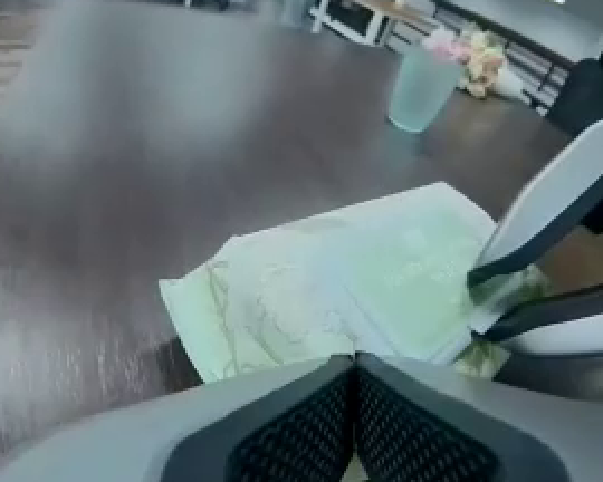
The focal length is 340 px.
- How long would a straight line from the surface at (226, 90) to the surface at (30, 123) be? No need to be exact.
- 8 in
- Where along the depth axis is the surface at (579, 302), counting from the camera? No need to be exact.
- 4 in
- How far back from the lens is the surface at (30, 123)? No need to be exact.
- 9 in
